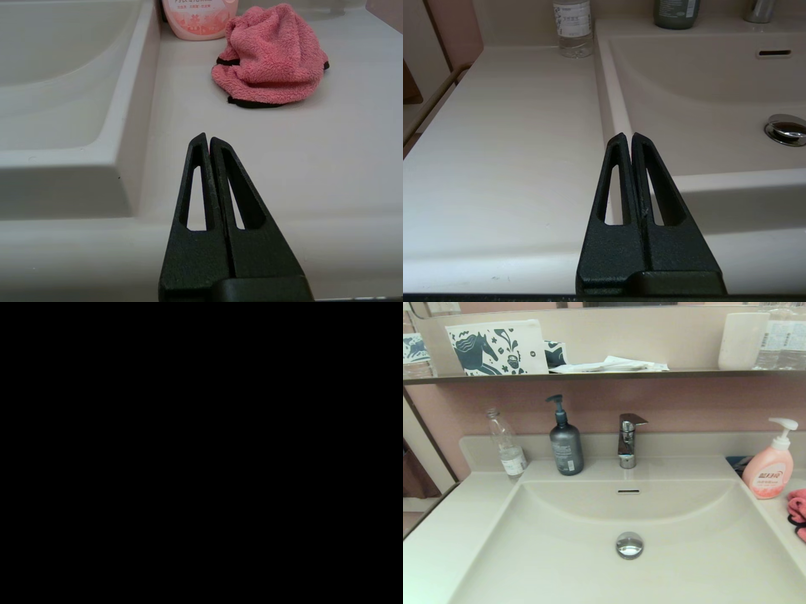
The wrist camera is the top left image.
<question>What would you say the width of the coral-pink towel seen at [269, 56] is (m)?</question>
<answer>0.121 metres.</answer>
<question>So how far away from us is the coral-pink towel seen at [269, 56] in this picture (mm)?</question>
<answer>283 millimetres.</answer>
